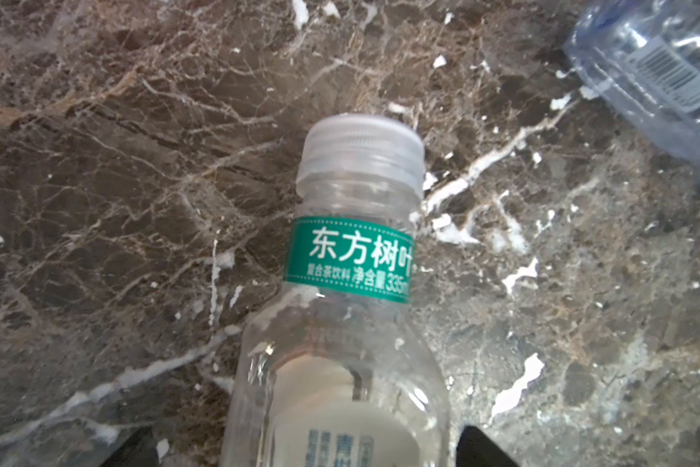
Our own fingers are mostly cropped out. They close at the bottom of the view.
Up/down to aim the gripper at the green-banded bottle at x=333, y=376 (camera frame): up
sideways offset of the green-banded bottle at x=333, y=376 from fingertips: 0.3 in to the right
